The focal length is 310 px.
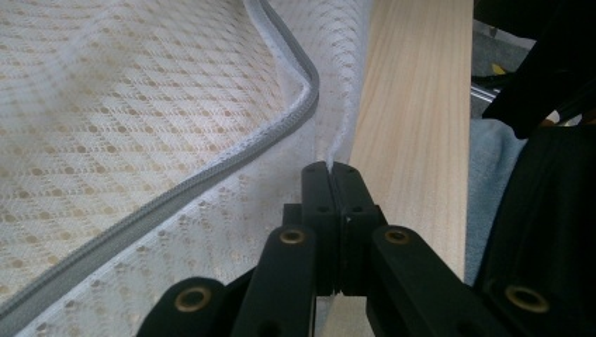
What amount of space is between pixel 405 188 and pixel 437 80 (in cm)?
6.9

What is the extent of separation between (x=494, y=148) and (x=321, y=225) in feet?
0.483

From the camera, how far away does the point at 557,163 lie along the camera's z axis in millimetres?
159

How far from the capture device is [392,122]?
14.1cm

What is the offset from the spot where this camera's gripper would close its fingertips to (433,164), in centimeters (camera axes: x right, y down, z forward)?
(5.1, -0.9, 2.3)

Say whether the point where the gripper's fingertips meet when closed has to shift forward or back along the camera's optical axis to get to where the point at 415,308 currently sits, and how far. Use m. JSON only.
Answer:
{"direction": "back", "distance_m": 0.065}

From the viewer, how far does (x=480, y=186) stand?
6.45 inches

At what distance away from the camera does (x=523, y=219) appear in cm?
15.1

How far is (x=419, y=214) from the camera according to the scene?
0.411ft

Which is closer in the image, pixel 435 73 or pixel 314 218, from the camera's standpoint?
pixel 314 218

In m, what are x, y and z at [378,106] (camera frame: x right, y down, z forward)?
(0.038, -0.029, 0.143)

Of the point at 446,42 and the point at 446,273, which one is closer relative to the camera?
the point at 446,273

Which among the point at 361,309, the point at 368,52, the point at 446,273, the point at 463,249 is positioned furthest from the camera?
the point at 368,52

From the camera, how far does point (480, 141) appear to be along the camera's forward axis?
17.4 cm

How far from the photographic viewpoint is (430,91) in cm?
15.5

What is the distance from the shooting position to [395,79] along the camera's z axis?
0.500 ft

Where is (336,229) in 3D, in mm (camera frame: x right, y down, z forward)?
(10, 15, 76)

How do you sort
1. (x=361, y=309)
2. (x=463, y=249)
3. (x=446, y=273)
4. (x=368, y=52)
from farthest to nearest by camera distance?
(x=368, y=52) → (x=463, y=249) → (x=361, y=309) → (x=446, y=273)

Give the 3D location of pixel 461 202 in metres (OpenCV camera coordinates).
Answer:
(0.071, 0.015, 0.133)

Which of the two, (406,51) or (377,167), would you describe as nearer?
(377,167)

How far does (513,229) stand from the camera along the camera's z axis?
0.492 ft

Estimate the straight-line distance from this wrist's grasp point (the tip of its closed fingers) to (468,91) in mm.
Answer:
107

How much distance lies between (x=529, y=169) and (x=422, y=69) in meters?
0.077

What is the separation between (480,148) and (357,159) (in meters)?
0.092

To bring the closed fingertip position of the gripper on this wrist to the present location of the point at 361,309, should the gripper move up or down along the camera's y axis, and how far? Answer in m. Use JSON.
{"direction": "down", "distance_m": 0.038}

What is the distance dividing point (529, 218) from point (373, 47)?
0.382ft

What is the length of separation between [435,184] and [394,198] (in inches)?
0.89
